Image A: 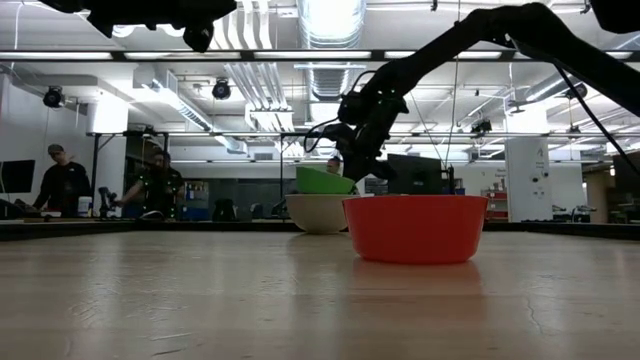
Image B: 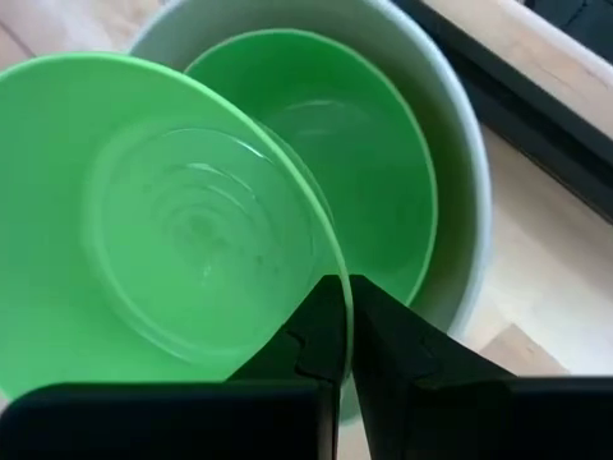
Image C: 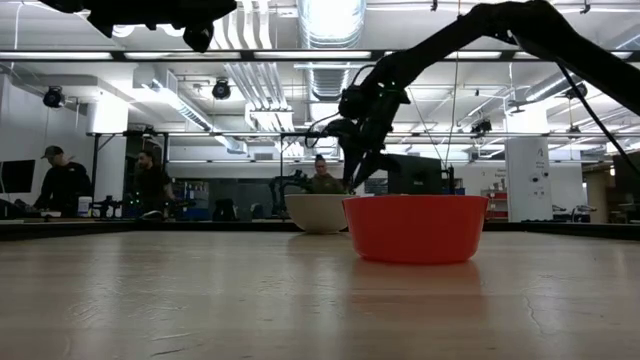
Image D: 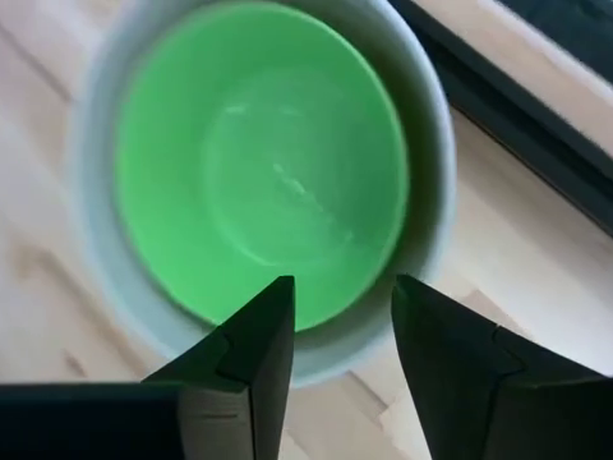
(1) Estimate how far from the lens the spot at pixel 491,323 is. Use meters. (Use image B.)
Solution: about 0.176 m
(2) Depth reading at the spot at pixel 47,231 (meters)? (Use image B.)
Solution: about 0.136 m
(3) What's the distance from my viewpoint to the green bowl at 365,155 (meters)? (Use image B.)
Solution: about 0.156 m
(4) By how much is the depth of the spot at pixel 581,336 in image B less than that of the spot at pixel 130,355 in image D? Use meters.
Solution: 0.105 m
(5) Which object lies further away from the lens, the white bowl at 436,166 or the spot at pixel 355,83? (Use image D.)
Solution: the spot at pixel 355,83
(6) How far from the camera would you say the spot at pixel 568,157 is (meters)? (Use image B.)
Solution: about 0.145 m
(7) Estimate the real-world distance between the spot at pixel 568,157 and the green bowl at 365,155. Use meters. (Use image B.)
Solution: about 0.072 m
